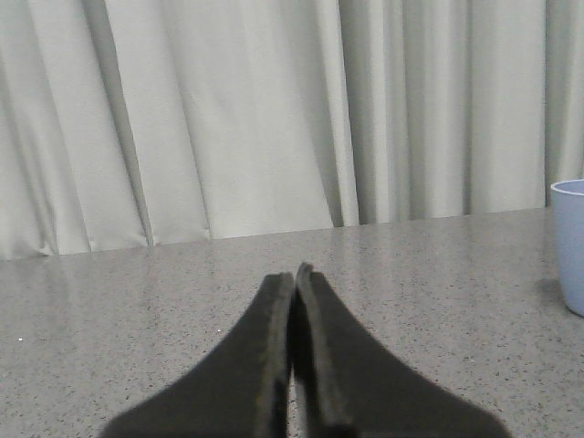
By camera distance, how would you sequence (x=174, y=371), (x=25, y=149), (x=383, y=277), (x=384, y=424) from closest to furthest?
(x=384, y=424)
(x=174, y=371)
(x=383, y=277)
(x=25, y=149)

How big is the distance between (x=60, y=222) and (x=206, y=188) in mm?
223

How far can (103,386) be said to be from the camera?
32.8 centimetres

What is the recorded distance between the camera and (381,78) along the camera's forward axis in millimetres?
690

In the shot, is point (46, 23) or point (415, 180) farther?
point (415, 180)

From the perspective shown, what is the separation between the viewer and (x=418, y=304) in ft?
1.37

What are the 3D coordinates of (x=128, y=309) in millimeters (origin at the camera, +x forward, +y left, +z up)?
(462, 169, -114)

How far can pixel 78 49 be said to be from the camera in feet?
2.04

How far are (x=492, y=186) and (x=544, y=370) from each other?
1.630ft

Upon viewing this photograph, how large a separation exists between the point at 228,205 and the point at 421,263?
31.5 centimetres

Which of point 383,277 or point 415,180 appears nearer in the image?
point 383,277

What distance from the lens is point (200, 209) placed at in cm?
69.4

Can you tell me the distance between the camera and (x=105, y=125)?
0.65 metres

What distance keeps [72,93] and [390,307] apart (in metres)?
0.52

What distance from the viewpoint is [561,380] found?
0.29 metres

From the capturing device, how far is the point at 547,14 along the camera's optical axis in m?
0.69

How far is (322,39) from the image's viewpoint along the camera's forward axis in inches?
26.31

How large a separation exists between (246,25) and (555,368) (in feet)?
1.81

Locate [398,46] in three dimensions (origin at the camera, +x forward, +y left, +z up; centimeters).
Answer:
(70.1, -16.4, 23.6)

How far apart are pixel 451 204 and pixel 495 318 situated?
376 millimetres

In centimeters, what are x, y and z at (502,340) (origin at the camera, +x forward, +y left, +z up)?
(34.4, -16.0, -10.8)

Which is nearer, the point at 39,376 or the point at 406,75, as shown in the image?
the point at 39,376

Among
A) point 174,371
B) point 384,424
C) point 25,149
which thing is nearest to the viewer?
point 384,424
